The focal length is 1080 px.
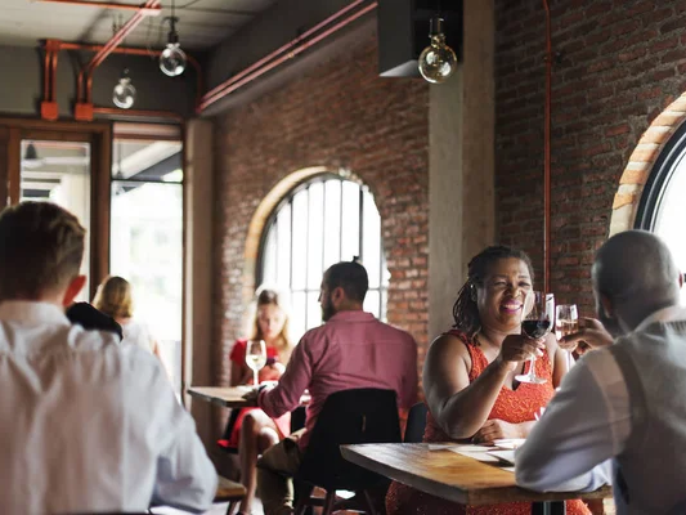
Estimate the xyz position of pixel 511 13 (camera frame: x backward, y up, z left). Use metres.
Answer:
(-5.61, 1.27, -0.87)

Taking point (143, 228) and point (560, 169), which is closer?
point (560, 169)

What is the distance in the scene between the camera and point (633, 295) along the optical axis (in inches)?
98.7

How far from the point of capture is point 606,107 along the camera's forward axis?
16.1 feet

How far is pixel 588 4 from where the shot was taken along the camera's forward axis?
16.5 feet

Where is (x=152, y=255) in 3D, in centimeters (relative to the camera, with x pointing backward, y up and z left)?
(-1049, 2, 184)

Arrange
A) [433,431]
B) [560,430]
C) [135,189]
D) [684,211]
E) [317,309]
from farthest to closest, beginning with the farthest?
[135,189] > [317,309] > [684,211] > [433,431] > [560,430]

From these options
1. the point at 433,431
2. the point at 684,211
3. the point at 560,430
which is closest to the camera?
the point at 560,430

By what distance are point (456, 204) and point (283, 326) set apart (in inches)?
65.7

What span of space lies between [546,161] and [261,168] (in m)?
4.33

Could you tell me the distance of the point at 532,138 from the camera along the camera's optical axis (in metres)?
5.42

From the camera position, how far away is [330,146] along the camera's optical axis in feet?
25.8

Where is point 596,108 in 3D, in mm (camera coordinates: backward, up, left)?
(-4973, 684, -1166)

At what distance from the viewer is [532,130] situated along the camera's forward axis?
542cm

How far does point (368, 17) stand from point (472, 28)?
3.60 ft

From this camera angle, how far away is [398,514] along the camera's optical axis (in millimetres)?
3567

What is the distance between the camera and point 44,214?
78.5 inches

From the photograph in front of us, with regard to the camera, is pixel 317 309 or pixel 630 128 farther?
pixel 317 309

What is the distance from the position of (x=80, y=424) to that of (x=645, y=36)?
3531mm

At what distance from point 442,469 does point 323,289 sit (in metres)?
2.68

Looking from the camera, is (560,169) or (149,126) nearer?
(560,169)

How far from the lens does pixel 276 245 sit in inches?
366

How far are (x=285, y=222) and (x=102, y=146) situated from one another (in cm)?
219
